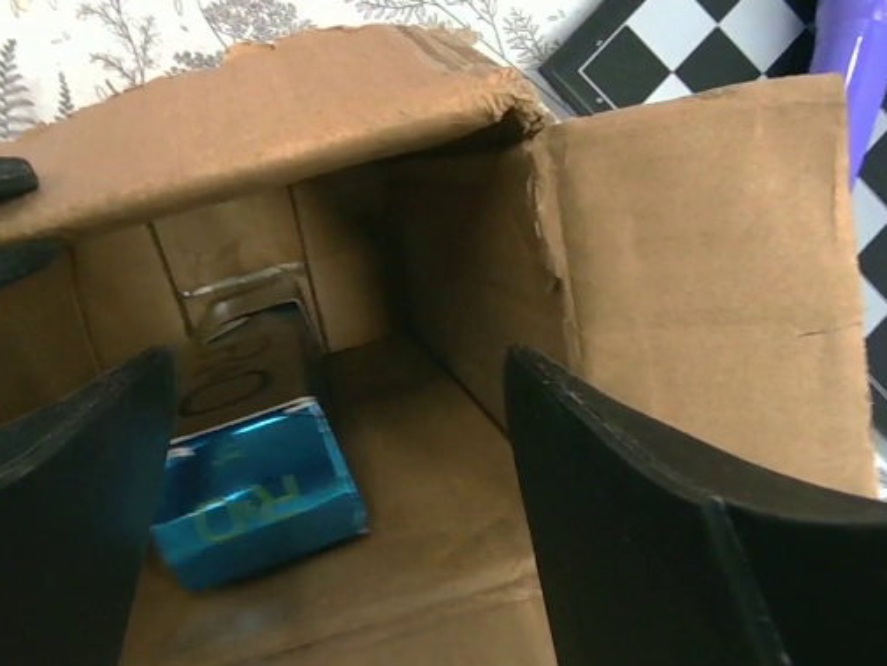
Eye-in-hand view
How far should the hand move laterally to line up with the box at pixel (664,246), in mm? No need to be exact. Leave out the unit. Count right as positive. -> +65
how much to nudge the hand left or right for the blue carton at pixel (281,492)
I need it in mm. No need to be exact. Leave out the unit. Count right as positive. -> -14
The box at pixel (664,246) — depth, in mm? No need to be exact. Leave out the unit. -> 137
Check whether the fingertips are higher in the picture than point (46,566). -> yes
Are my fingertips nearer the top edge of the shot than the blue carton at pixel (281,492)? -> yes
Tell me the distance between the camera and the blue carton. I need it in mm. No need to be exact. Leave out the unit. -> 161
